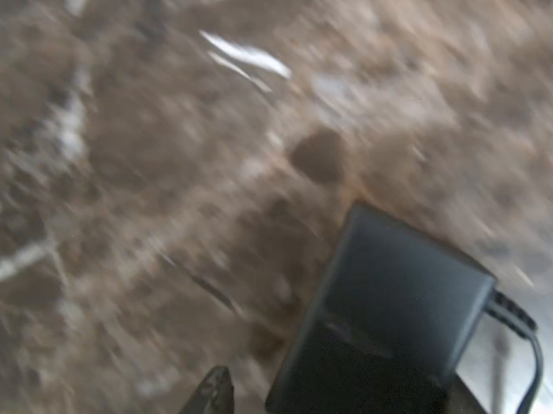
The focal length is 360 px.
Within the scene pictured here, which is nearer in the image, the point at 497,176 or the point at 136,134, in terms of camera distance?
the point at 497,176

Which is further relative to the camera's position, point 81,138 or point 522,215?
point 81,138

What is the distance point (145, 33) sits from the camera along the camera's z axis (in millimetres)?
114

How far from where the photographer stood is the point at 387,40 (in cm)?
9.6

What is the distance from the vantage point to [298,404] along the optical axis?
9.2cm

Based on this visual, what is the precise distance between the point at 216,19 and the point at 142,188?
2.06 inches

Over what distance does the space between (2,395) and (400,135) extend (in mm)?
148

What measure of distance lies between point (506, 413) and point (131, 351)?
0.11 metres

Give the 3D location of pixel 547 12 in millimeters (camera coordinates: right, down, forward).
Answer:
(72, -48, 84)

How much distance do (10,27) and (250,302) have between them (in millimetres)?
111

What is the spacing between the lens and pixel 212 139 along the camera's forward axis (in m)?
0.11

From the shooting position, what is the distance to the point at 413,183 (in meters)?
0.10

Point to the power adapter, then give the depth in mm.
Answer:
(382, 340), 85 mm

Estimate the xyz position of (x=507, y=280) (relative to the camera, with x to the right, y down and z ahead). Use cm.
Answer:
(6.3, 1.9, 9.2)

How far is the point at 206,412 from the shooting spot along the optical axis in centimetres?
8.4

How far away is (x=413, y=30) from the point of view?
94 millimetres

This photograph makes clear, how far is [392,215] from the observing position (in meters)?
0.10
